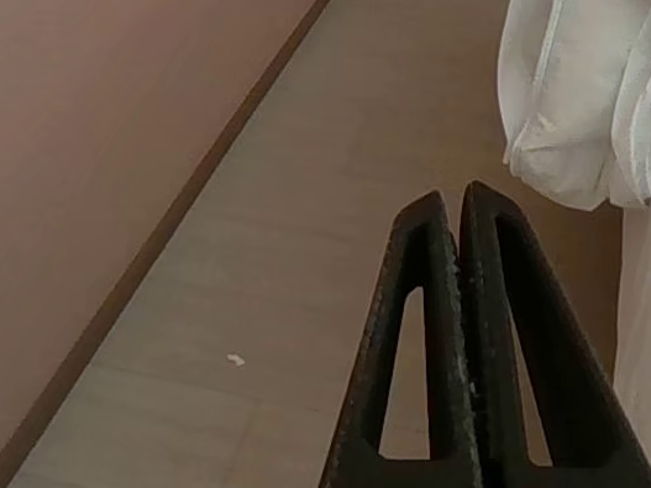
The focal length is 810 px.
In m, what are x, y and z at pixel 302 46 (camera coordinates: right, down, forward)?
(-0.055, -0.489, 2.007)

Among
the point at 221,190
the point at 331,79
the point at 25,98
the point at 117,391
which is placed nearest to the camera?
the point at 25,98

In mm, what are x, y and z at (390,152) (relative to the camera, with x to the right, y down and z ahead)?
(137, -187, 1654)

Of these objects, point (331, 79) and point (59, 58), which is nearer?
point (59, 58)

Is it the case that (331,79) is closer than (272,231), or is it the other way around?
(272,231)

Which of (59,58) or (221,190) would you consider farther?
(221,190)

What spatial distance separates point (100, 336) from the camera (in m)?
1.24

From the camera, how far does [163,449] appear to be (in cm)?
109.5

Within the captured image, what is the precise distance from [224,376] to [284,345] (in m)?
0.11

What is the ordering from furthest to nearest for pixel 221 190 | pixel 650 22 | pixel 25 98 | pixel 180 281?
pixel 221 190
pixel 180 281
pixel 25 98
pixel 650 22

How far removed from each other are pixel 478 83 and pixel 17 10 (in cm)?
119.6

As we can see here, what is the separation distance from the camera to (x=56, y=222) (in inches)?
42.58

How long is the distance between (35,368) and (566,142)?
0.75 metres

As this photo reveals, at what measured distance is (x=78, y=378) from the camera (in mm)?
1190

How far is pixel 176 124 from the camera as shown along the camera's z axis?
1405 mm

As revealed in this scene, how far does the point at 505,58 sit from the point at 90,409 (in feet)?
2.49

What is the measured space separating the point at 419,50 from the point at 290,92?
1.268 ft

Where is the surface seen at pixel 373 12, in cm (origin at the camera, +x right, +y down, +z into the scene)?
(13.2, -62.2, 216.9)

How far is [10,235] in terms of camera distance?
987mm

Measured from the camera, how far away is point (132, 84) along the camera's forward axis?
4.015 feet

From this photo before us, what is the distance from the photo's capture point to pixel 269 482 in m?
1.06

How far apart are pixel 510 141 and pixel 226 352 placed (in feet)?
2.06

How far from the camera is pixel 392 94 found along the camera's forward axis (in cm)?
183.2
